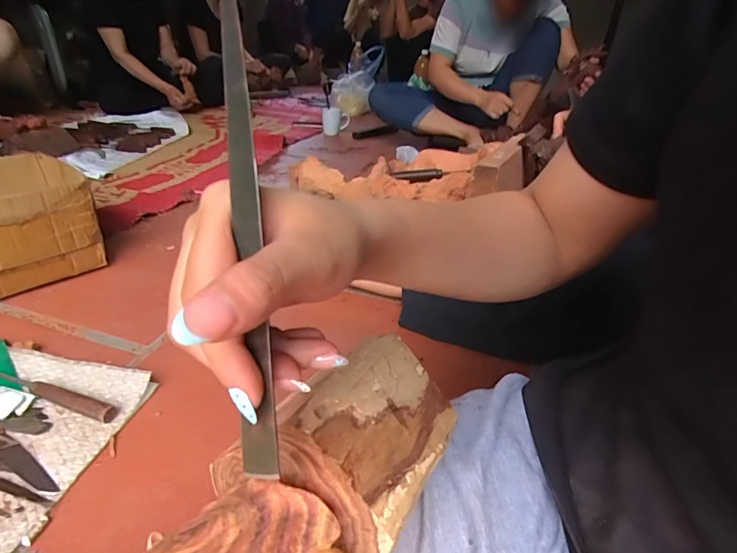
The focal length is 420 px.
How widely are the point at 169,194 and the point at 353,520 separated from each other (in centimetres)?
110.3

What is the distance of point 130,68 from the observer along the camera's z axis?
6.453ft

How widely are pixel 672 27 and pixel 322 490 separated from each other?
0.281m

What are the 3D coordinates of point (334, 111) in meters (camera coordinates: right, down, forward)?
(-0.147, -0.712, 1.821)

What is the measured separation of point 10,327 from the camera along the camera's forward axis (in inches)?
23.47

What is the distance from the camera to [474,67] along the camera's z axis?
170.3cm

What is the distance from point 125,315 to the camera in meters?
0.646

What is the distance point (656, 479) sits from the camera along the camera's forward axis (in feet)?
0.760

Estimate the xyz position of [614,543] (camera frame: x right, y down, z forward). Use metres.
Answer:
(0.123, 0.134, 0.219)

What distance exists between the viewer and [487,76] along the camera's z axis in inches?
67.87

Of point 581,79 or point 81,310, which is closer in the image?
point 81,310

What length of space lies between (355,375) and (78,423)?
0.405m

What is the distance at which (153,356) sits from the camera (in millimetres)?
573

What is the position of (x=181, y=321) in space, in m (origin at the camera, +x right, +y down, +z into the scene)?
(-0.054, 0.013, 0.120)

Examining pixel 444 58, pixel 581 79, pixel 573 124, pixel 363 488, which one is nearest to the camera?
pixel 363 488

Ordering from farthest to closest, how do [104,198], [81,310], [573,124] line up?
[104,198] → [81,310] → [573,124]

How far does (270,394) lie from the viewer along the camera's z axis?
156 mm

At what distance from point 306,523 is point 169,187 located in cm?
116.5

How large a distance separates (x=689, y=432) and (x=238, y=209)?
0.731 feet

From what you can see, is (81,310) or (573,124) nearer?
(573,124)

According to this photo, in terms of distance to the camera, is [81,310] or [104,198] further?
[104,198]

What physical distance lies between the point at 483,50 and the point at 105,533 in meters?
1.838

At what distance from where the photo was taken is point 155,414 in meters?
0.484
